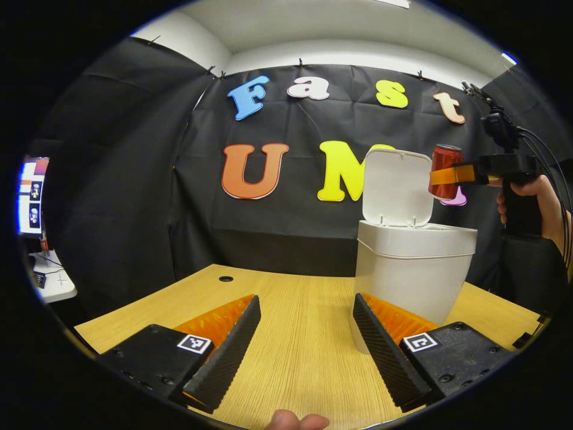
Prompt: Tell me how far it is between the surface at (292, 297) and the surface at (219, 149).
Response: 30.2 in

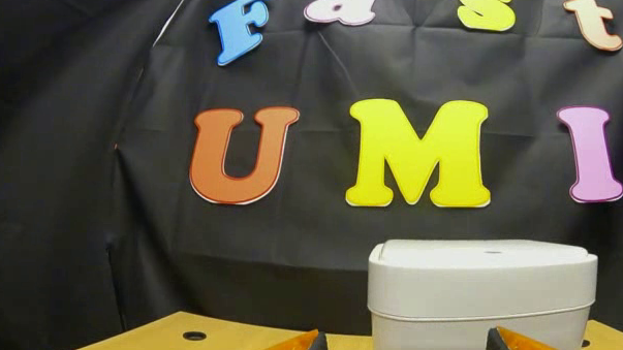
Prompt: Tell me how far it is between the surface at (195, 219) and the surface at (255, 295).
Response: 10.2 in

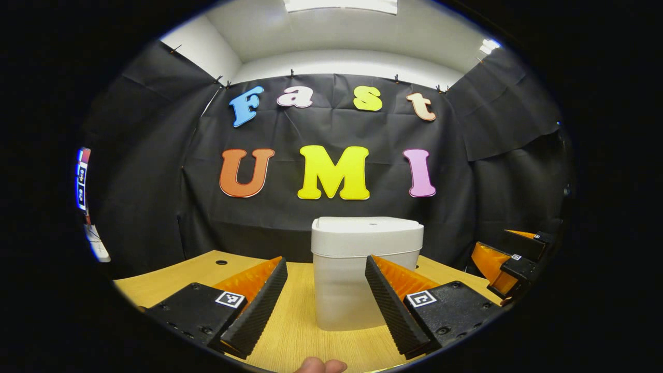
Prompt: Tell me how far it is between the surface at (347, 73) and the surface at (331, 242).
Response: 49.1 in

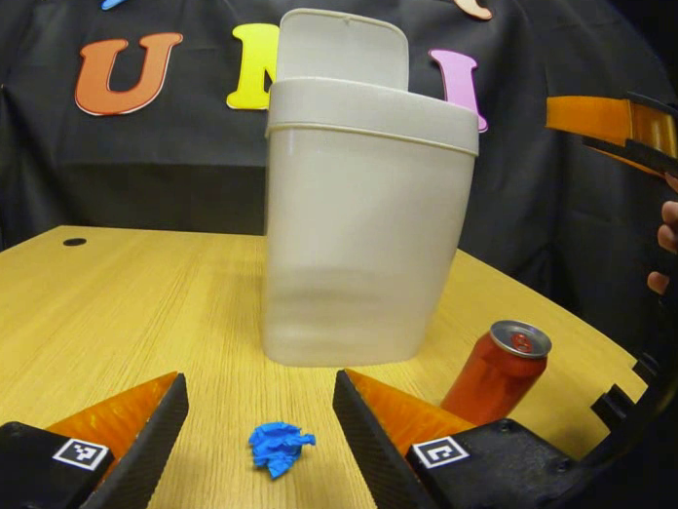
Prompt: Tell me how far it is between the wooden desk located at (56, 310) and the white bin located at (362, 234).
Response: 14.3 in

